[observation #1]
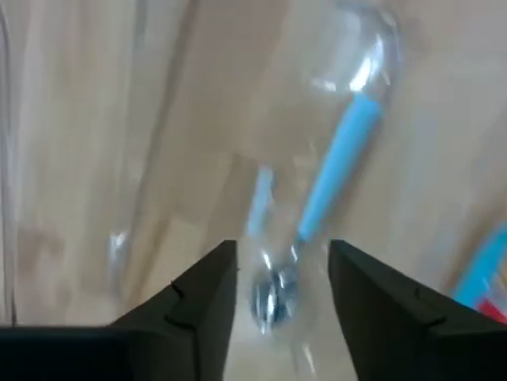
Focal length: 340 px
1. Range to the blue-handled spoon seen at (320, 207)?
approximately 21.6 cm
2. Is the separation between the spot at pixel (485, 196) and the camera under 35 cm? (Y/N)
Y
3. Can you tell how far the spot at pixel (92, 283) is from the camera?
approximately 24.4 cm
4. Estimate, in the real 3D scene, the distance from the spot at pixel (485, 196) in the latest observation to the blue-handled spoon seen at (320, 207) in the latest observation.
approximately 10.1 cm
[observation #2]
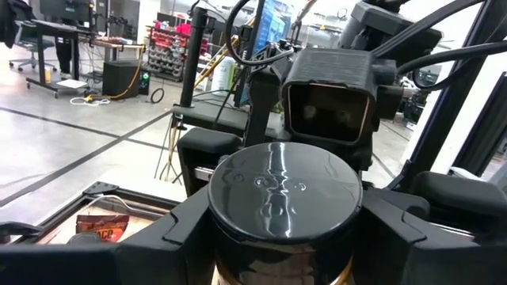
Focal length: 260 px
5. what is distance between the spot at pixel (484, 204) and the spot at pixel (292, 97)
approximately 10.8 cm
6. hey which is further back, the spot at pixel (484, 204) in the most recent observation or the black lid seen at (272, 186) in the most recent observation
the spot at pixel (484, 204) in the most recent observation
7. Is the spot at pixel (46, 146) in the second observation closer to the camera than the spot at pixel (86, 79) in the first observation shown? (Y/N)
N
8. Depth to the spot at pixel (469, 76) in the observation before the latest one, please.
approximately 18.6 cm
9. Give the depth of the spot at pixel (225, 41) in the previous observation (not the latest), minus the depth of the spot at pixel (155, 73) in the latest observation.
-519.1 cm
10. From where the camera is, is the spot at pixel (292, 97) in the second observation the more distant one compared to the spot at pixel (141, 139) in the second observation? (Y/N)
N
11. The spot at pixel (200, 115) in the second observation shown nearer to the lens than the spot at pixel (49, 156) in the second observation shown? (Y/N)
Y
